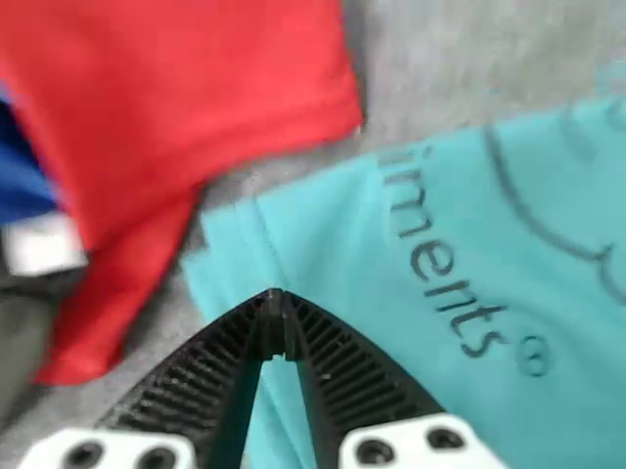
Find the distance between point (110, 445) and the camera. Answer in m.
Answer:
The distance from the camera to point (110, 445) is 0.072 meters.
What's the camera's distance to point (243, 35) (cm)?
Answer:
The estimated depth of point (243, 35) from the camera is 15.8 centimeters.
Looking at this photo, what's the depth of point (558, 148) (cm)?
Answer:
Seen from the camera, point (558, 148) lies at a depth of 15.5 centimeters.
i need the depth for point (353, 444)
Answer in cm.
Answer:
The camera sees point (353, 444) at a depth of 7.3 centimeters.
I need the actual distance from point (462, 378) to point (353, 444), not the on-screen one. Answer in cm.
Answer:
distance from point (462, 378) to point (353, 444) is roughly 9.2 centimeters
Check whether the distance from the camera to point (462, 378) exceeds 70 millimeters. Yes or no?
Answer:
yes
